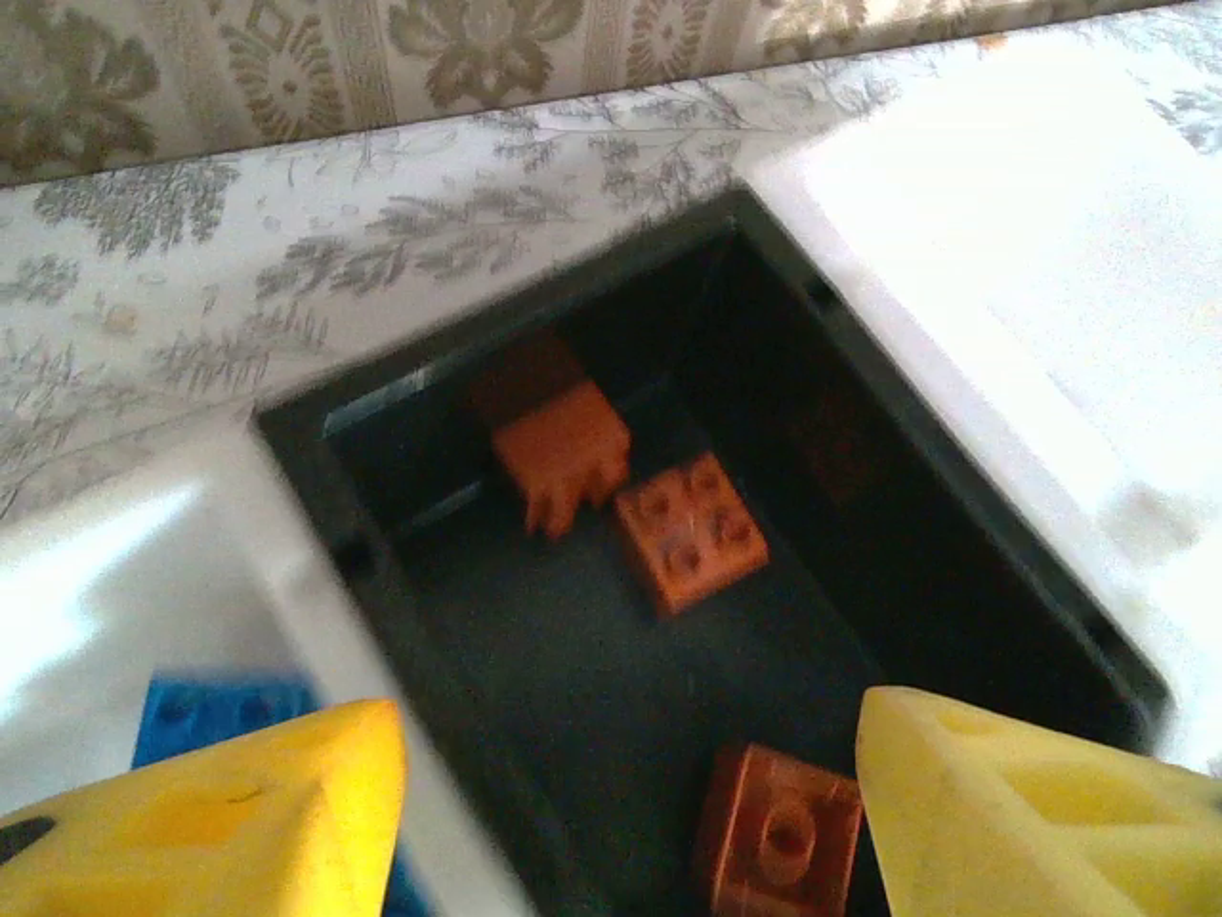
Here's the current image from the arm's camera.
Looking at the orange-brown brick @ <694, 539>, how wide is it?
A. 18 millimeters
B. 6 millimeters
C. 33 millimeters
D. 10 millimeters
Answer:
C
